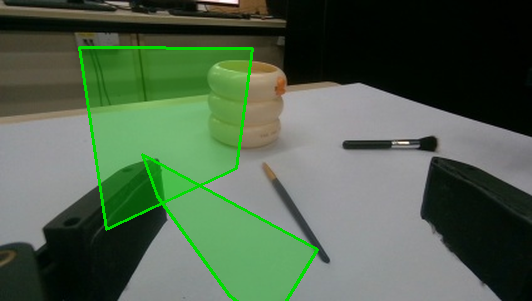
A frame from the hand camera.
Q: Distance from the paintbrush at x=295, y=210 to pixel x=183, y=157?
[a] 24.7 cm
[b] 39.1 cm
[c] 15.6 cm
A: [c]
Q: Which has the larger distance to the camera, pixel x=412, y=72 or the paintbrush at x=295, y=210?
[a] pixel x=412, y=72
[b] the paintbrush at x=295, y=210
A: [a]
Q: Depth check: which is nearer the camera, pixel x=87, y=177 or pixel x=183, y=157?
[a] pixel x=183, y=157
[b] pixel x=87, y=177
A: [b]
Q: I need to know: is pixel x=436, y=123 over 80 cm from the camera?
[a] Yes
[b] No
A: [b]
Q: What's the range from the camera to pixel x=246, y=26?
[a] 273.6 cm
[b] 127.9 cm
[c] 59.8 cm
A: [b]
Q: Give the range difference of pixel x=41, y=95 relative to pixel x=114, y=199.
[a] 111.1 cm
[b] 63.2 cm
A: [a]
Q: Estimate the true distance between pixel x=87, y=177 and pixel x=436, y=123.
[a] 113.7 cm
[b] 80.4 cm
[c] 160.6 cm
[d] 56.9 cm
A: [d]
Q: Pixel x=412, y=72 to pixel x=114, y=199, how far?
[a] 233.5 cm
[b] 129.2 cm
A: [b]
